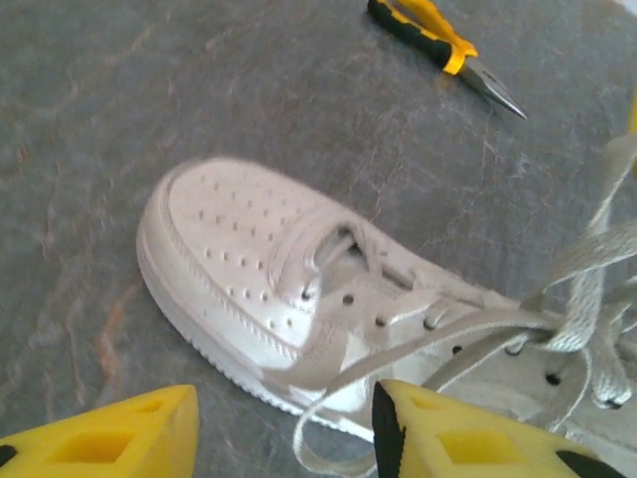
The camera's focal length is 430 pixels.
Would the camera flash's light be stronger by the time it reached the pliers at column 455, row 55 than at the white sneaker at column 291, row 292? no
A horizontal scan of the image sees the white sneaker at column 291, row 292 before the pliers at column 455, row 55. At which edge, left or right, does the scan finish? right
As a shutter curtain closes across the frame starting from the right, which is hidden last, the pliers at column 455, row 55 or the white sneaker at column 291, row 292? the white sneaker
Measuring in pixels up from the bottom edge of the photo, is the white sneaker at column 291, row 292 at a greater height than the pliers at column 455, row 55? no
